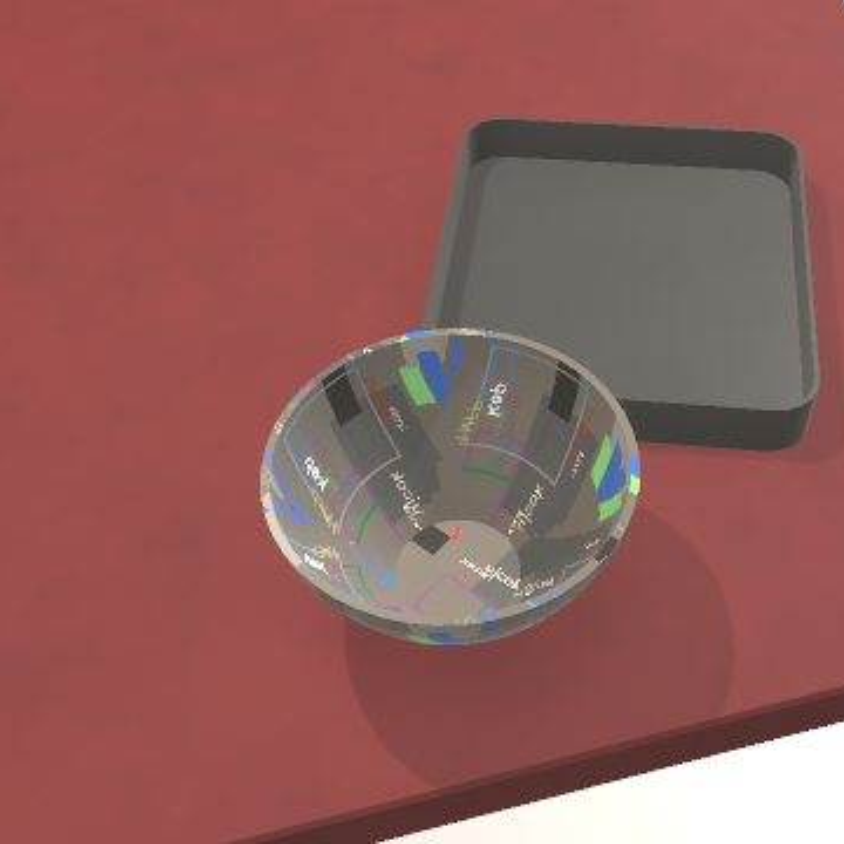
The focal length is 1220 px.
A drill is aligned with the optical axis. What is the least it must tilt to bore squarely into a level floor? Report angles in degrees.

41°.

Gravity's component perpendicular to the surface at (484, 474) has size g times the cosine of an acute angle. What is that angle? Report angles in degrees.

52°.

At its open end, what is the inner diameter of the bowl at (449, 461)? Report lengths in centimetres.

13.0 cm.

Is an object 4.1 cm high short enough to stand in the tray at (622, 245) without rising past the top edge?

No.

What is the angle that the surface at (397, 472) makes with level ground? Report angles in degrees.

54°.

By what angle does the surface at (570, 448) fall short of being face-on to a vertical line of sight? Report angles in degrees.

62°.

